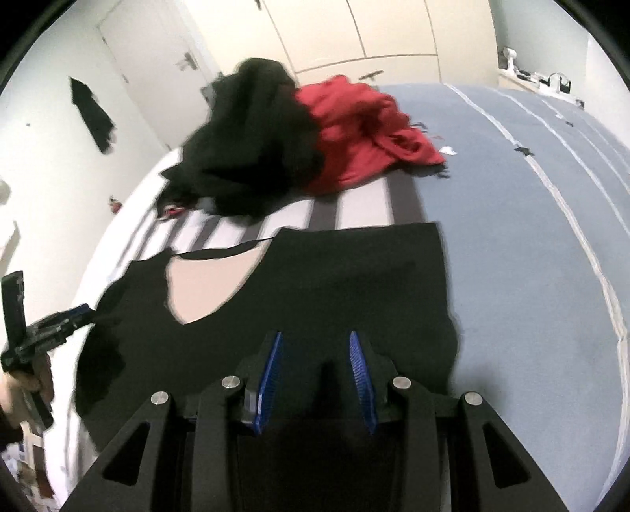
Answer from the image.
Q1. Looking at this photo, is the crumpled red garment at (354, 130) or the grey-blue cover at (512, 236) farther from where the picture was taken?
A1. the crumpled red garment

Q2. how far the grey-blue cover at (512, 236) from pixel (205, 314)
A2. 35.6 centimeters

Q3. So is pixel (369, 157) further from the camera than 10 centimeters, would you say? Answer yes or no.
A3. yes

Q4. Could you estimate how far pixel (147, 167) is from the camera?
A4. 180.6 centimeters

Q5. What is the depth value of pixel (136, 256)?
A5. 40.9 centimeters

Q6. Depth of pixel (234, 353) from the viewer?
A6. 21.5 centimeters

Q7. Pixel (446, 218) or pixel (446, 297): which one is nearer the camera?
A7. pixel (446, 297)

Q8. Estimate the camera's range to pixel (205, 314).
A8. 25.5 centimeters

